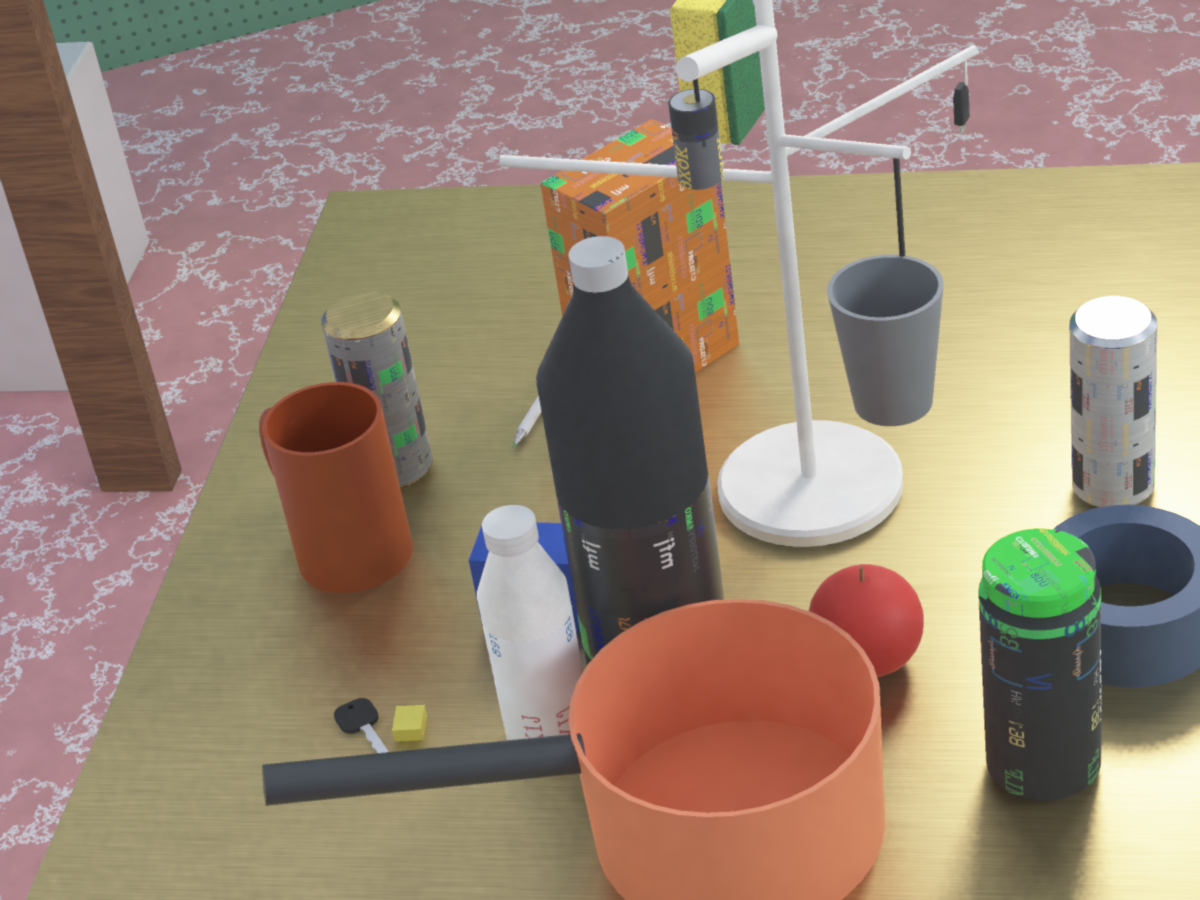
> What is the depth value of the jar @ <1041, 663>?
About 1.30 meters.
> What is the depth value of the bottle @ <626, 453>?
About 1.33 meters.
> What is the depth value of the can @ <1113, 401>?
About 1.50 meters.
